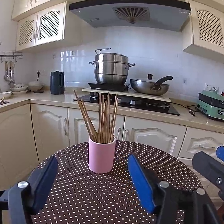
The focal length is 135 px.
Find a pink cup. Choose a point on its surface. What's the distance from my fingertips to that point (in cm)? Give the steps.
Where the fingertips would meet: at (92, 158), depth ≈ 13.1 cm
Pink cup: at (102, 154), depth ≈ 38.5 cm
Forward = object depth - fingertip depth = 38.5 - 13.1 = 25.4 cm
Right of the fingertips ≈ 2.9 cm
Down from the fingertips ≈ 5.7 cm
Total distance = √(forward² + right² + down²) = √(25.4² + 2.9² + 5.7²) = 26.2 cm
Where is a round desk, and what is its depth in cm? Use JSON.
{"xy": [104, 206], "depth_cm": 28.8}
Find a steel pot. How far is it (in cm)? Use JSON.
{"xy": [111, 68], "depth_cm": 94.0}
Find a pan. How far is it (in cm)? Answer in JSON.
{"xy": [149, 85], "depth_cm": 83.0}
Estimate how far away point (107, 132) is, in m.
0.434
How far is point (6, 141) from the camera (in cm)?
90.4
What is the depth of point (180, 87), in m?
1.077
